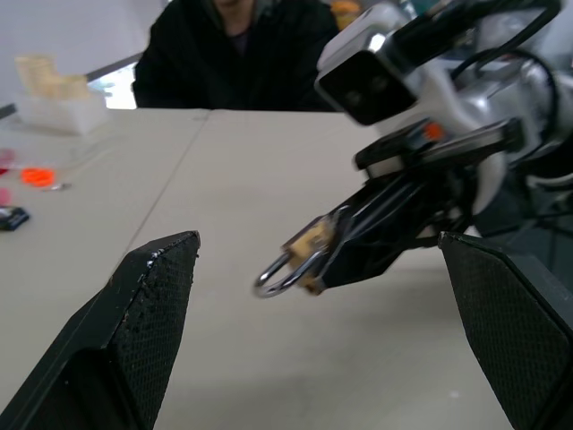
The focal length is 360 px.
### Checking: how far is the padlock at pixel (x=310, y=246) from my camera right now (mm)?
130 mm

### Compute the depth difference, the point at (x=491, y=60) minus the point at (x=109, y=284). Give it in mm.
149 mm

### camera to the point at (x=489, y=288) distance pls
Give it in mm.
77 mm

